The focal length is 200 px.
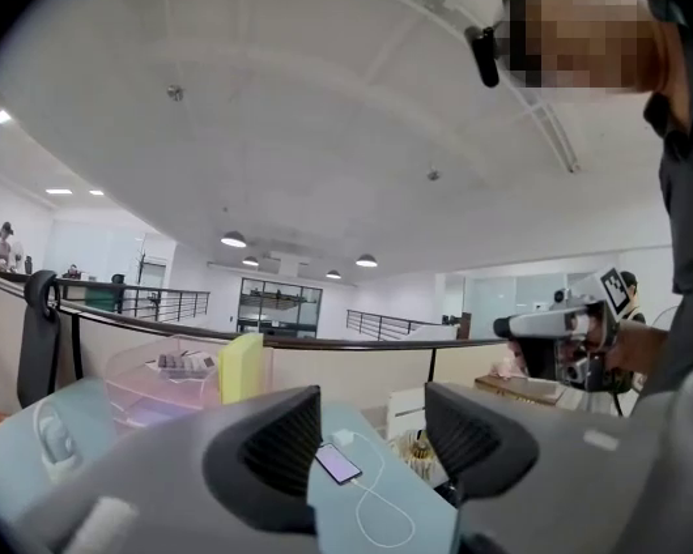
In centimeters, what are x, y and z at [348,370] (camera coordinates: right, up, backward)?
(0.3, -43.6, -86.0)

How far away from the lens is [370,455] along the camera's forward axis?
458mm

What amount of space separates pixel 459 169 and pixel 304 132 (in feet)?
7.956

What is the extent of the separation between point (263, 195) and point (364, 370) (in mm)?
4285

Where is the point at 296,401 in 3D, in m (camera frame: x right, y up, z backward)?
(-0.022, -0.052, -0.073)

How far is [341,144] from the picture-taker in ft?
8.844

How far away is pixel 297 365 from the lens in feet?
2.566

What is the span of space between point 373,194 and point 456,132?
1.897 metres

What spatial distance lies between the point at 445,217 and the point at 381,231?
5.636 feet

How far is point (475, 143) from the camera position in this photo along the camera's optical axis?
2.125m

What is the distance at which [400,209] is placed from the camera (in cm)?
403.2

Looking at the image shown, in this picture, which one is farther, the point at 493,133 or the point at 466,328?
the point at 466,328

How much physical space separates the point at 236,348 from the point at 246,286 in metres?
7.104

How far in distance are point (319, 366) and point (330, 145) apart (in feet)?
10.120

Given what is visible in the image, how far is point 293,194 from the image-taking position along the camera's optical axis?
397.5 cm

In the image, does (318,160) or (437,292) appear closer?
(318,160)

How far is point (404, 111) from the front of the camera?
2012 millimetres

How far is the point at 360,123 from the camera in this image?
2318 millimetres

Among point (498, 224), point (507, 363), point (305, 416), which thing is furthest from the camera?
point (498, 224)

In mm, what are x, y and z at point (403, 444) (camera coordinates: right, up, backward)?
(233, -734, -662)

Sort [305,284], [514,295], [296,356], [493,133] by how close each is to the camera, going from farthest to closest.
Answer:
[305,284], [514,295], [493,133], [296,356]

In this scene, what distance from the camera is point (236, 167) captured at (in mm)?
3218

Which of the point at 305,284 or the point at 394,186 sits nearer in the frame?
the point at 394,186
